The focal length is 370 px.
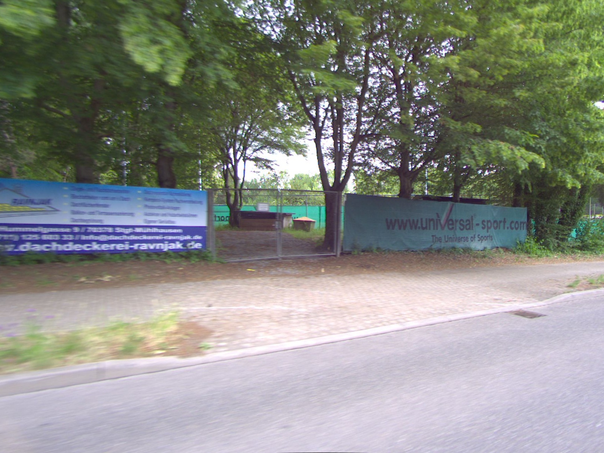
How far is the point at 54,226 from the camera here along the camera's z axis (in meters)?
8.91

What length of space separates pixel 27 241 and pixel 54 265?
102cm

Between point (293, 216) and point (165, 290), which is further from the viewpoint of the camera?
point (293, 216)

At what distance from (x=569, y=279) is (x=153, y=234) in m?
10.6

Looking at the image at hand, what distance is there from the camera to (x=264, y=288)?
7518 mm

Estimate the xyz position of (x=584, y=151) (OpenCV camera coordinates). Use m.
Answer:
(7.38, -1.89, 9.28)

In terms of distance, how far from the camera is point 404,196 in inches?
536

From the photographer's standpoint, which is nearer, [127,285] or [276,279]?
[127,285]

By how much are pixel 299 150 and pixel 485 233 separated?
41.9 ft

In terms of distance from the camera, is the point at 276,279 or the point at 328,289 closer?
the point at 328,289

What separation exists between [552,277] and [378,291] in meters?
5.56

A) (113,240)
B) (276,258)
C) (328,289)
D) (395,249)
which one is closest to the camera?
(328,289)

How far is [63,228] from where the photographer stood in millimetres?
8983

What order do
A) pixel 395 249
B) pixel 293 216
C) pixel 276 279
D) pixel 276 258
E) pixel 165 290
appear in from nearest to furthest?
pixel 165 290 < pixel 276 279 < pixel 276 258 < pixel 395 249 < pixel 293 216

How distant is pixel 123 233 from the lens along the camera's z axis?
31.2ft

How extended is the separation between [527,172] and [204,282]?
10.1 metres

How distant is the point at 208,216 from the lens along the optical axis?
10.5 metres

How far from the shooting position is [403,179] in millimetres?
14406

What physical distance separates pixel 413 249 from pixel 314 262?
4.44 m

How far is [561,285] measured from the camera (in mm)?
8459

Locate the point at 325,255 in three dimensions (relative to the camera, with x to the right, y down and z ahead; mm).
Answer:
(772, 890, 12092)

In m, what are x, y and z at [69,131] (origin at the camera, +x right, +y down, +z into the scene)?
(-5.11, -2.01, 8.55)

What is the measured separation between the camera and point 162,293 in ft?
22.7
